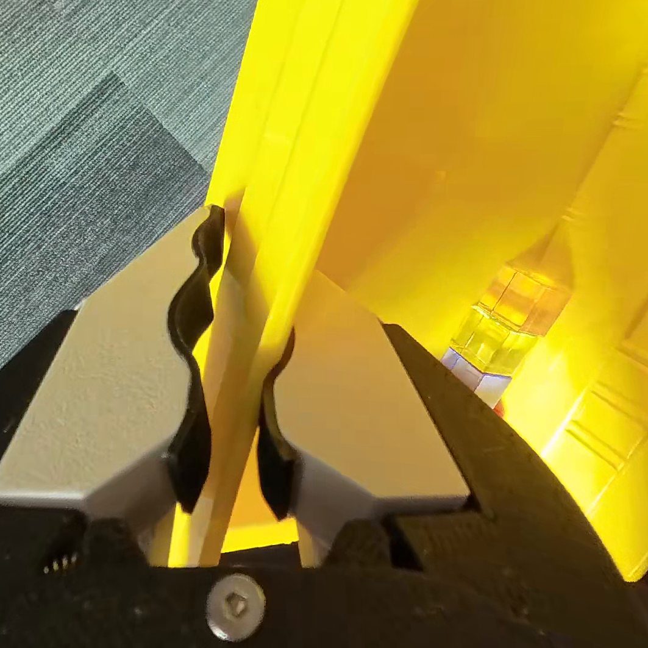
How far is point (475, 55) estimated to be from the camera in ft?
0.60

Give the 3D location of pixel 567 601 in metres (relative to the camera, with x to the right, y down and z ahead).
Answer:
(0.025, 0.030, 0.063)

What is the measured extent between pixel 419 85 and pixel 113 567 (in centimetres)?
17.7

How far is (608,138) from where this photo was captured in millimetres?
238

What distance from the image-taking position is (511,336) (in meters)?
0.25

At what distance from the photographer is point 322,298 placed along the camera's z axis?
0.336 ft

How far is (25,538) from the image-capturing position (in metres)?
0.06

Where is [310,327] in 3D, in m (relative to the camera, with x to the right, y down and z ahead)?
(-0.004, 0.000, 0.095)

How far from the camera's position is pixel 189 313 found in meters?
0.10

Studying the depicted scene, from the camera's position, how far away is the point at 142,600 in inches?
2.03

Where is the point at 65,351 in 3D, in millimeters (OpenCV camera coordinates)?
(-47, 5, 81)

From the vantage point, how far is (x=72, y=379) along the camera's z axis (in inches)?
3.02

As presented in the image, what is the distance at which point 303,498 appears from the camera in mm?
75
